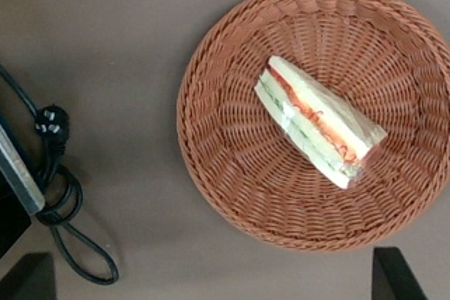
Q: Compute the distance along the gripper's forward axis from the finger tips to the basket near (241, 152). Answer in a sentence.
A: Along the tool axis, the basket near (241, 152) sits beyond the tool tip by 436 mm.
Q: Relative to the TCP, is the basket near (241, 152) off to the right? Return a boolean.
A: false
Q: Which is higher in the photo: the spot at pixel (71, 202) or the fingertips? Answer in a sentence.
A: In the photo, the spot at pixel (71, 202) appears higher than the fingertips.
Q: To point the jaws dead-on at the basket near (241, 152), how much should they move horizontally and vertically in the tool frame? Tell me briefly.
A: Go 35 mm left and 106 mm down.
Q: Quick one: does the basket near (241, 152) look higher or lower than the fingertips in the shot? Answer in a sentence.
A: In the shot, the basket near (241, 152) appears higher than the fingertips.
